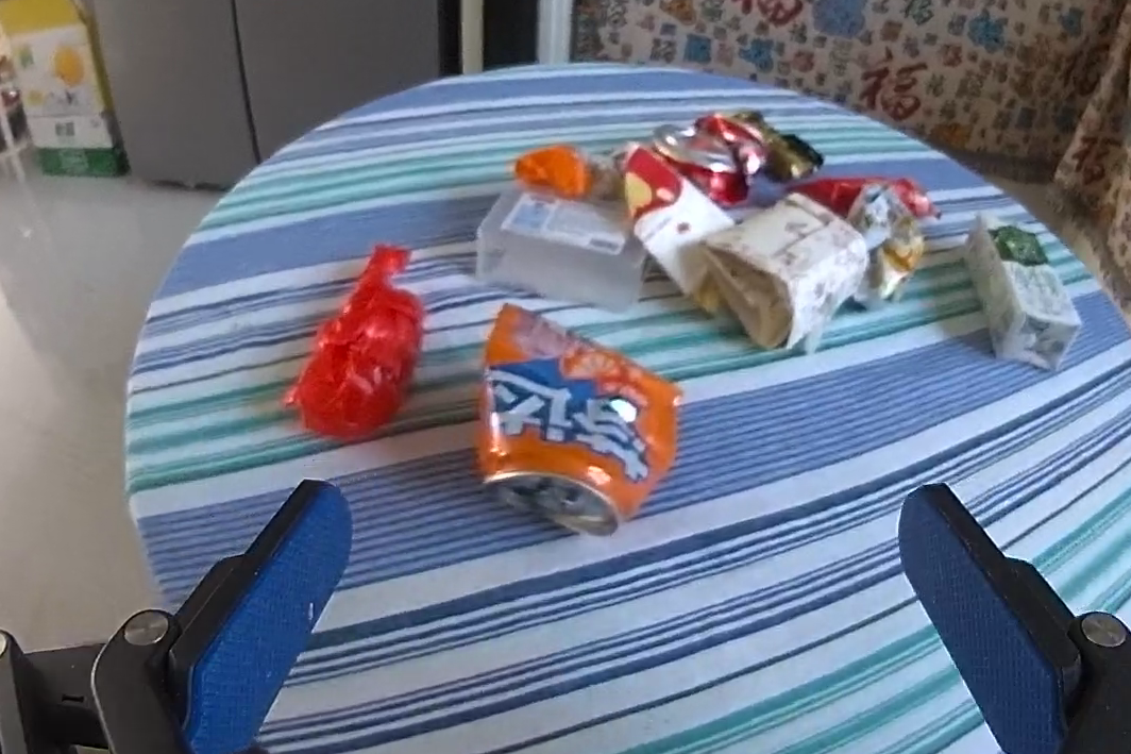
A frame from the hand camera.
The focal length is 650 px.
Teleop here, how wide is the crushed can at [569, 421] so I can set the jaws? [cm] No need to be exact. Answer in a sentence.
To grasp the crushed can at [569, 421], the gripper must open about 8 centimetres.

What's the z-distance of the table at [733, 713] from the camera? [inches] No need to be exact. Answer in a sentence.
The table at [733, 713] sits 8 inches from the camera.

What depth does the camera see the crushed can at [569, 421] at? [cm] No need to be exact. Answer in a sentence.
The depth of the crushed can at [569, 421] is 23 centimetres.

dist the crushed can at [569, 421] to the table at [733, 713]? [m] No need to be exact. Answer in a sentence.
The direct distance between the crushed can at [569, 421] and the table at [733, 713] works out to 0.12 metres.

